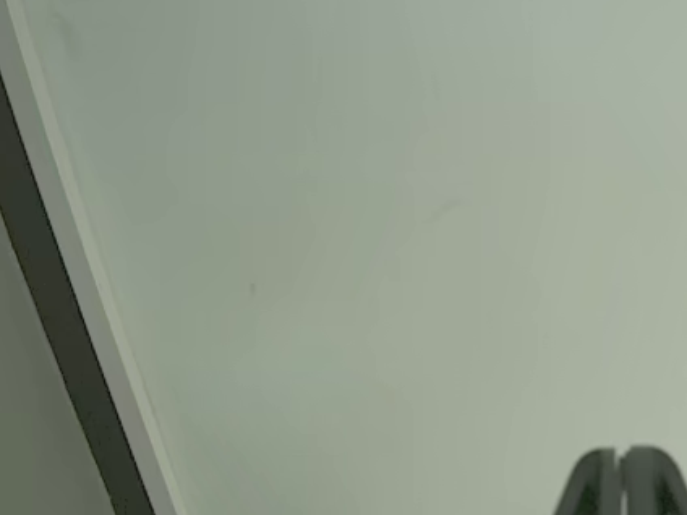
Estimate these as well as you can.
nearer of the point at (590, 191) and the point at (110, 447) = point at (590, 191)
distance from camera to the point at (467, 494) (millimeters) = 742
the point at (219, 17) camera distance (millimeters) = 660
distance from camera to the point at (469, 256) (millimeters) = 660
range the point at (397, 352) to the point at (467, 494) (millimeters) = 160
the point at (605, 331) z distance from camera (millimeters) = 642
